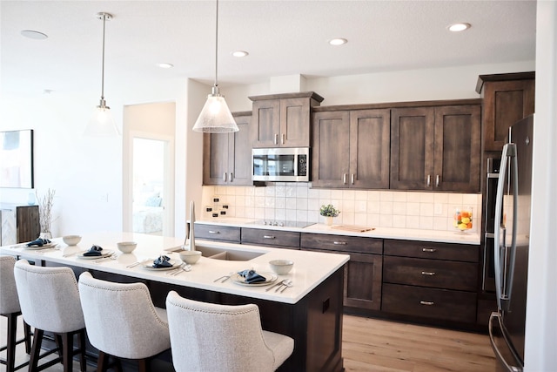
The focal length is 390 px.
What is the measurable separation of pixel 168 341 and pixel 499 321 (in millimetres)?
2198

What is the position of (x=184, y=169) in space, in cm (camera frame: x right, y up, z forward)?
(-118, 21, 482)

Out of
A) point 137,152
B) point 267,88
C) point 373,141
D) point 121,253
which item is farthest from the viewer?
point 137,152

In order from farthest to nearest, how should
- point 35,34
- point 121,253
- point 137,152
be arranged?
point 137,152
point 35,34
point 121,253

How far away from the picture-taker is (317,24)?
10.0 ft

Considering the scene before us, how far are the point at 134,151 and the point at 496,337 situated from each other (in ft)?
17.1

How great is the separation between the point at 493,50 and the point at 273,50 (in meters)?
2.03

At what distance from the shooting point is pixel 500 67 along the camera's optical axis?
395cm

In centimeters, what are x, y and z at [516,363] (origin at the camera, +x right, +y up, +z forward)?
(134, -100, 217)

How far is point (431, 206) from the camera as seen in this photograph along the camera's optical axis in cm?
424

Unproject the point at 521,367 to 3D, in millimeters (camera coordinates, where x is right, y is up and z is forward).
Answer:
(1325, -986, 2102)

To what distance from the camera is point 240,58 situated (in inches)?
155

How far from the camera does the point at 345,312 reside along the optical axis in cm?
409

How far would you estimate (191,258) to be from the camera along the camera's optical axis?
94.2 inches

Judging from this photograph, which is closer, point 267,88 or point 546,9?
point 546,9

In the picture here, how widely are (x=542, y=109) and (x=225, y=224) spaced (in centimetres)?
336

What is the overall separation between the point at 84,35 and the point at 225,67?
1436mm

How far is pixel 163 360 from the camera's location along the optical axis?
248 centimetres

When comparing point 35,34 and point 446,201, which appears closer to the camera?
point 35,34

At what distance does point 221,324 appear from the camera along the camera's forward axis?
5.12 feet

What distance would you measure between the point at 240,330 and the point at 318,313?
0.78 m

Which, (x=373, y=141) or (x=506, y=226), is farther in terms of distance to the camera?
(x=373, y=141)

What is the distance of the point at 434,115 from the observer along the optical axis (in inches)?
154
